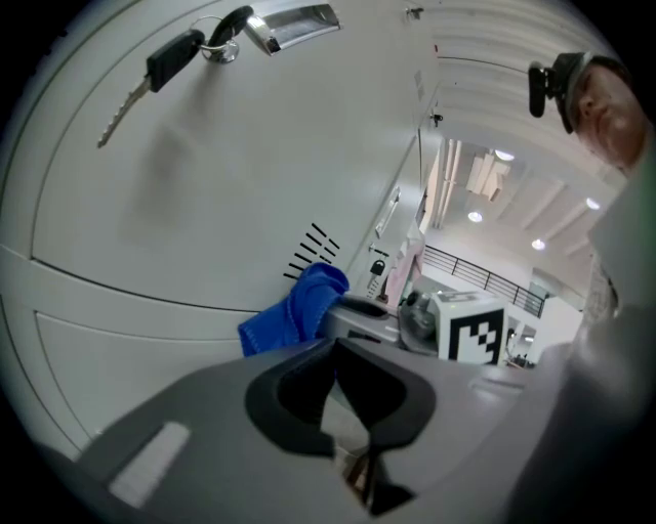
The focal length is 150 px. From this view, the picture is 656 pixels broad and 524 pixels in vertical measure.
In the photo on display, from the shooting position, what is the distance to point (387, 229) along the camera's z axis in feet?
1.214

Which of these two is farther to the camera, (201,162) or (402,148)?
(402,148)

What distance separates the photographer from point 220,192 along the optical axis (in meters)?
0.090

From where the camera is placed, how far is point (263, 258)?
140mm

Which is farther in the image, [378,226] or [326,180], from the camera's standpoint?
[378,226]

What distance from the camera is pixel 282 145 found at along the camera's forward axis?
0.107 metres

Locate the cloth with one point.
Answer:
(294,309)

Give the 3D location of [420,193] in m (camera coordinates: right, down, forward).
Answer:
(0.364, -0.274, 0.536)

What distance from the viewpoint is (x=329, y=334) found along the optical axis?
0.137 meters

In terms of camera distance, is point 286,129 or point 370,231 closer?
point 286,129

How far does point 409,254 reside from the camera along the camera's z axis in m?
1.176

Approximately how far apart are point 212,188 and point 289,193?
0.066 meters

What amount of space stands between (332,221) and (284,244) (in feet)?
0.244

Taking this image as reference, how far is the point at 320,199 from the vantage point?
0.164 meters

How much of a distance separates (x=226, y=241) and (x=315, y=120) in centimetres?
13.5

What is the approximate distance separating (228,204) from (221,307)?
0.091m

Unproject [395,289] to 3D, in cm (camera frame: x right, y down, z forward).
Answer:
(50.7, 20.8, 113.3)

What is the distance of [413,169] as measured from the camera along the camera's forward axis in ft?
1.210
